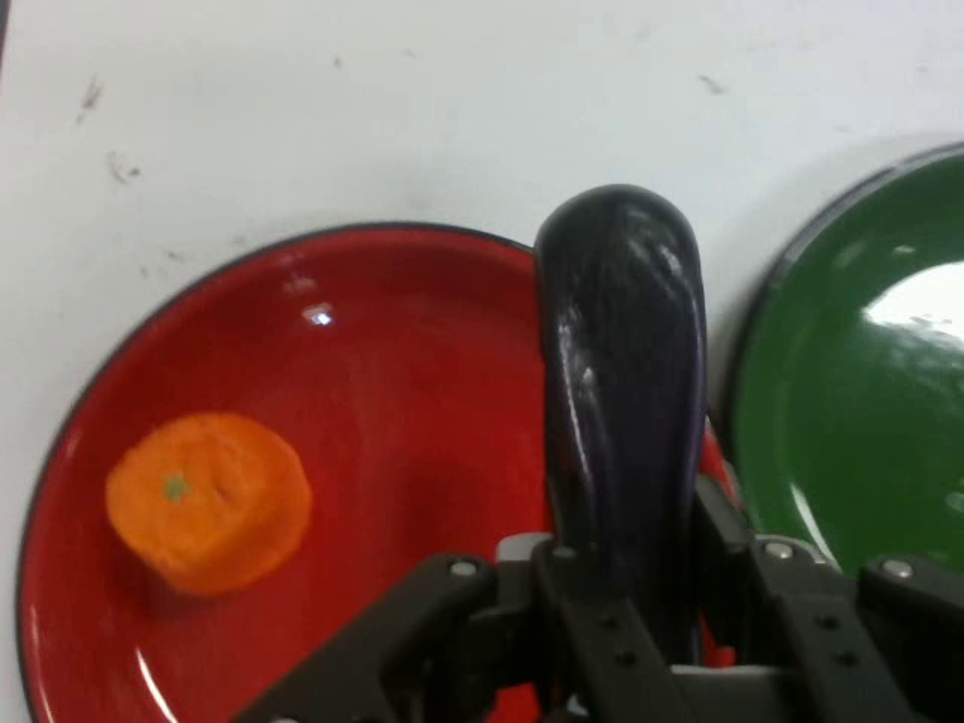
How far are the orange fruit at (208, 499) and the eggplant at (619, 390) from each other? Answer in a sentence. -> In the real scene, the orange fruit and the eggplant are separated by 18.1 cm, point to point.
Could a parallel gripper set to 2 cm close around the orange fruit? -> nope
Report the depth value at the orange fruit. Answer in a sentence. -> The orange fruit sits 29.9 cm from the camera.
